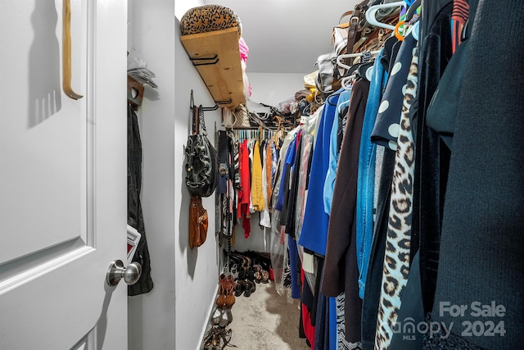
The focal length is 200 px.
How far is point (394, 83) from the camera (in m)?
0.42
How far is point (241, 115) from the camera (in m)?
2.33
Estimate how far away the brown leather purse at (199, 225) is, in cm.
117.9
